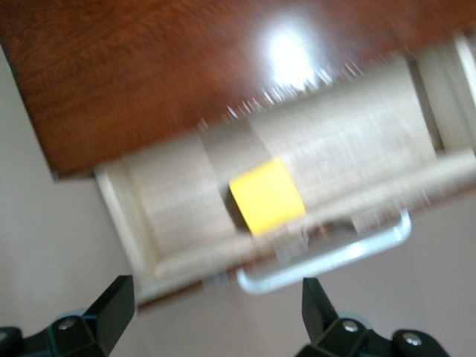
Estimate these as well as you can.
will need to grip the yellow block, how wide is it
roughly 5.7 centimeters
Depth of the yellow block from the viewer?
About 27.1 centimeters from the camera.
